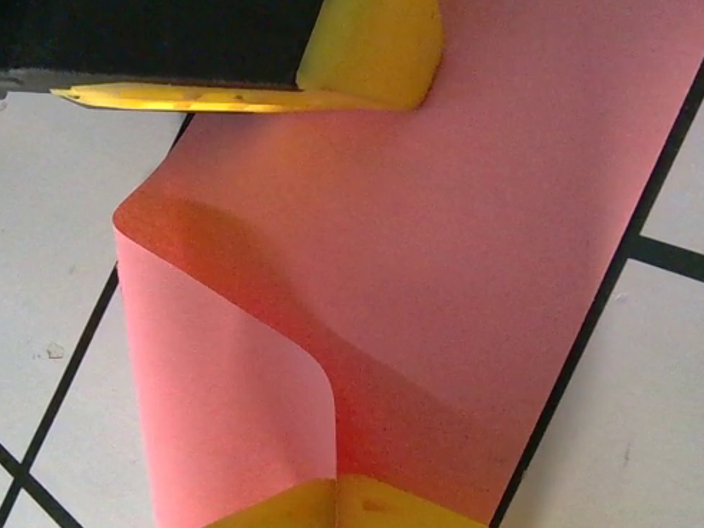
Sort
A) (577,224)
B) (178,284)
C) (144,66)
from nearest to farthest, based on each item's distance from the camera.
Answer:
(144,66), (577,224), (178,284)

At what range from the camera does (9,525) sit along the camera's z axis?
0.13 m

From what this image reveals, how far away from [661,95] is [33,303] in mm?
149

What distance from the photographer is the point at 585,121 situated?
99 mm

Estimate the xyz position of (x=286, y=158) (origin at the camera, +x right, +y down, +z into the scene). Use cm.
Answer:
(-1.4, -2.2, 12.0)

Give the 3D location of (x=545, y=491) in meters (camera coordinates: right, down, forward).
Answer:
(0.030, 0.035, 0.086)

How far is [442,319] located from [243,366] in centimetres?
4.0

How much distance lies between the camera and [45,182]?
156mm

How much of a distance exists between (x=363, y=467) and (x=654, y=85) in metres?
0.08

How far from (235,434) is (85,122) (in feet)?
0.33

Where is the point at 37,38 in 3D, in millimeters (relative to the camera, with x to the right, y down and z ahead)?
(-38, -28, 68)

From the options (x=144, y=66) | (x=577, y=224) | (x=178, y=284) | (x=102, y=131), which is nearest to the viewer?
(x=144, y=66)

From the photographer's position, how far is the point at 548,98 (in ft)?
0.34

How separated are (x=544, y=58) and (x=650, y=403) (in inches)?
2.44

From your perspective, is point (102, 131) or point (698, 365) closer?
point (698, 365)

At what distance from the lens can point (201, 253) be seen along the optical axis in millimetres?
122

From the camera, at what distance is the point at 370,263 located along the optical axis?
0.11m

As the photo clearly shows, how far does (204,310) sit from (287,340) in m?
0.02

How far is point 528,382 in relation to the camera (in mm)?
92

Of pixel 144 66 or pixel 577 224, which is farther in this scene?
pixel 577 224

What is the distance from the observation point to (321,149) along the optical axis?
11.7 centimetres

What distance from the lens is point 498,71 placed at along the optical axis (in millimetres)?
108

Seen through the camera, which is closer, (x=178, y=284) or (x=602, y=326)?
(x=602, y=326)
